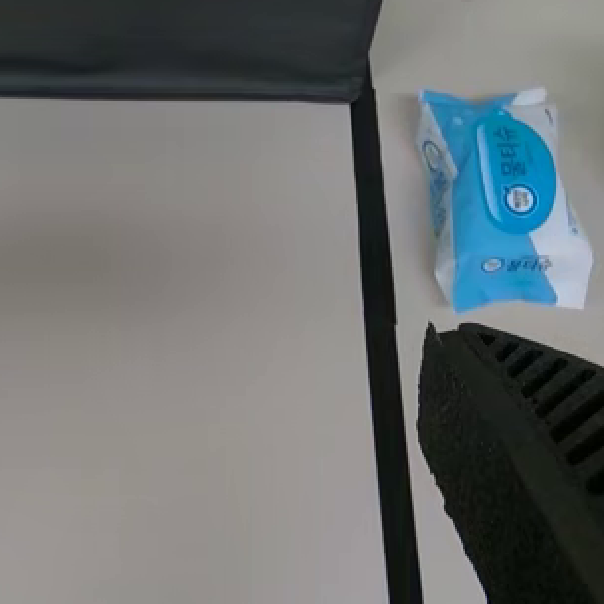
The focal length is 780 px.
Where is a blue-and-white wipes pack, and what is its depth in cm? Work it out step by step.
Position in the image: (513, 240)
Opposite edges: (492, 100), (519, 299)
Span in the image = sqrt((519 - 492)**2 + (299 - 100)**2) = 201 px
Real span ~ 12.3 cm
Depth = focal length * real span / span in the image = 780 * 12.3 / 201 = 47.7 cm
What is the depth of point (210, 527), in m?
0.418
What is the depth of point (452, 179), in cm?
46.5
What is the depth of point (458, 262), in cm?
44.7
